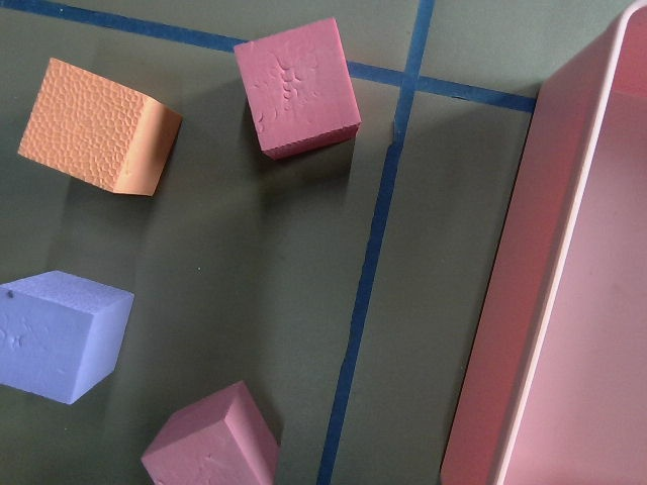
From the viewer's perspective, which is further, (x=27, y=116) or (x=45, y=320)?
(x=27, y=116)

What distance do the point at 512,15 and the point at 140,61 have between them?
0.26 m

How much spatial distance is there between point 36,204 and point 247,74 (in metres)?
0.19

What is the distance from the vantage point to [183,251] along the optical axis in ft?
1.10

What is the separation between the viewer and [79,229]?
337 millimetres

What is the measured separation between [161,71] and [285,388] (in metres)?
0.24

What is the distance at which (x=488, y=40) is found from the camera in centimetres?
32.2

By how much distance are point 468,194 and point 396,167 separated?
5.4 centimetres

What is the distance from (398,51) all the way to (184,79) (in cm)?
15.1

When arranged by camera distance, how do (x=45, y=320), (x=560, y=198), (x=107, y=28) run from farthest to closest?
(x=107, y=28)
(x=45, y=320)
(x=560, y=198)

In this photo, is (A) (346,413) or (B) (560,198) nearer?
(B) (560,198)

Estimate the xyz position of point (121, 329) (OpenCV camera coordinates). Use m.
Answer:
(-0.145, 0.064, 0.335)

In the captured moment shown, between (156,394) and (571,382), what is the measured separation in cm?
30.4

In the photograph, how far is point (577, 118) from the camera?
9.79 inches

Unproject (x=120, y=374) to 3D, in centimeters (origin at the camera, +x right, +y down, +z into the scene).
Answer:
(-15.1, 9.9, 34.5)

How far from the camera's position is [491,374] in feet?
0.95

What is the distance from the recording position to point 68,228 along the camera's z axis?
337 mm

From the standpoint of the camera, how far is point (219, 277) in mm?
338

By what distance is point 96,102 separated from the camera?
27.2 centimetres

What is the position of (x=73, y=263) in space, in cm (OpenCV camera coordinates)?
(-18.2, 1.6, 33.9)

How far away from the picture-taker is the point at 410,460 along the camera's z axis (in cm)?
34.7

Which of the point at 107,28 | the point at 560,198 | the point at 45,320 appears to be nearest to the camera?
the point at 560,198

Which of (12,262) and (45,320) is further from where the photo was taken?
(12,262)
